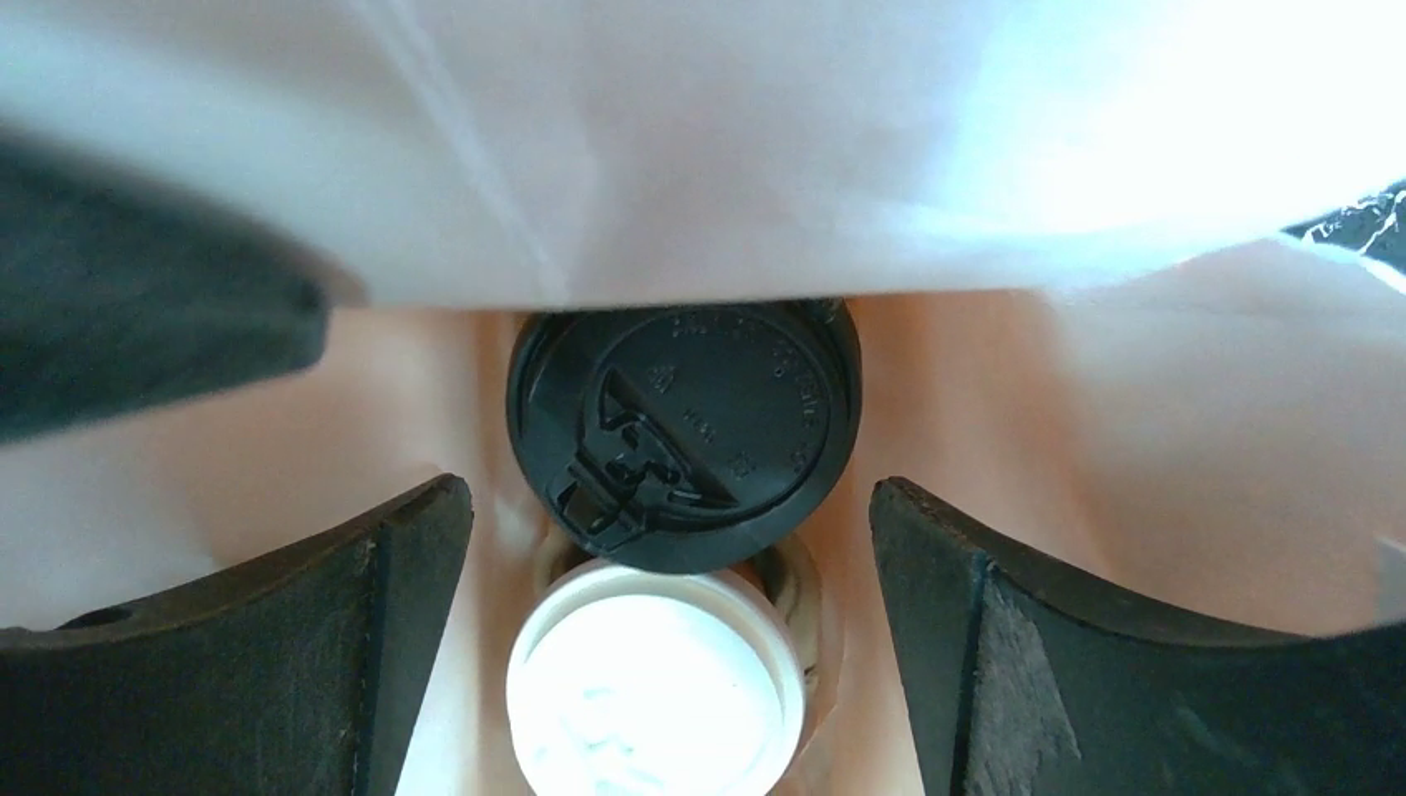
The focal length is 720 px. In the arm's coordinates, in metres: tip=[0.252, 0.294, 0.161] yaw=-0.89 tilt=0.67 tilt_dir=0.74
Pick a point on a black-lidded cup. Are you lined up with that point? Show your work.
Black-lidded cup: at (683, 436)
Spot straight below the gripper: (666, 490)
Gap right in the picture ≈ 0.003 m
Gap up in the picture ≈ 0.012 m
Picture right, in the arm's axes = (cos(yaw), sin(yaw)) = (cos(-0.89), sin(-0.89)) = (0.629, -0.777)
Picture up, in the arm's axes = (-sin(yaw), cos(yaw)) = (0.777, 0.629)
Move = gap right × picture right + gap up × picture up = 0.003 × (0.629, -0.777) + 0.012 × (0.777, 0.629) = (0.011, 0.005) m
Goal = tip + move = (0.252, 0.294) + (0.011, 0.005) = (0.263, 0.299) m
Length of the move = √(0.011² + 0.005²) = 0.012 m
Lined up (within 0.02 m)? 0.012 < 0.02, so yes
